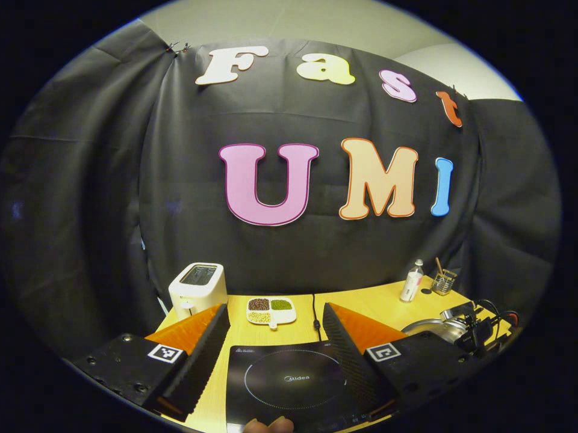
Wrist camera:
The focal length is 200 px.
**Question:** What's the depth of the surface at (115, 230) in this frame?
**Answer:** 0.431m

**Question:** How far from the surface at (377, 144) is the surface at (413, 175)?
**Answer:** 0.198m

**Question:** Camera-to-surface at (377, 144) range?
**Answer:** 0.577m

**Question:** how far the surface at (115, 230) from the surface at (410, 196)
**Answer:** 1.051m

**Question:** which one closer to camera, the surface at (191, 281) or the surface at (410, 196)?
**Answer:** The surface at (191, 281)

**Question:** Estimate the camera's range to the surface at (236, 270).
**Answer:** 0.647m

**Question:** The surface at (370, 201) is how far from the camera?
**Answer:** 0.615m

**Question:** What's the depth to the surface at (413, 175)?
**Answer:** 0.602m

